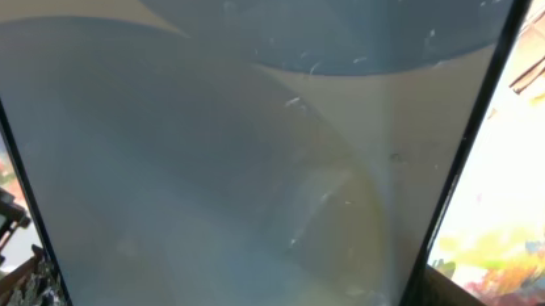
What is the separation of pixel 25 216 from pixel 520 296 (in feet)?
4.107

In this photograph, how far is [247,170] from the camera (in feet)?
0.243

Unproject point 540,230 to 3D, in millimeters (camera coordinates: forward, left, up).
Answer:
(1103, -655, -188)

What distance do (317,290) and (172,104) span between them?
4.9 cm

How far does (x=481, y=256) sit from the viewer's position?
1.180 metres

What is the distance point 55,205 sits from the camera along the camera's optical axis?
0.255 feet

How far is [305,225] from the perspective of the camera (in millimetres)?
80

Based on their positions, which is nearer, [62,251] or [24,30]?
[24,30]

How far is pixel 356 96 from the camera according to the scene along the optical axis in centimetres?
6.7

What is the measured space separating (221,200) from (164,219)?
1.2 cm

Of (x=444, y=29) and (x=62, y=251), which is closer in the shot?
(x=444, y=29)

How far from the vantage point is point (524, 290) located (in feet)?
3.965

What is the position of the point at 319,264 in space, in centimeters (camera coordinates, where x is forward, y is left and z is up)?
(8.6, -0.9, -2.2)

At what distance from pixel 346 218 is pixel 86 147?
4.8cm

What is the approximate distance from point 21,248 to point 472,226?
3.412 ft

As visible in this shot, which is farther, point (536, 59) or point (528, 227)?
point (528, 227)

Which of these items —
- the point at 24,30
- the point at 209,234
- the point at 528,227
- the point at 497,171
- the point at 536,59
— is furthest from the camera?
the point at 528,227

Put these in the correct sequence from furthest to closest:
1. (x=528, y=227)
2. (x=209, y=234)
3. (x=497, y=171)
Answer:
(x=528, y=227)
(x=497, y=171)
(x=209, y=234)

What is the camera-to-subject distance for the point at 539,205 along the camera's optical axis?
1066 mm

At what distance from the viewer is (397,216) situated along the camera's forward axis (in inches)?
3.08

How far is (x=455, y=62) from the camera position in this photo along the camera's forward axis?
63mm

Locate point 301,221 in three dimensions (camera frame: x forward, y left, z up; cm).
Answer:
(8.0, -0.5, -1.2)

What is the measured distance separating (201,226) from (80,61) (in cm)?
3.7
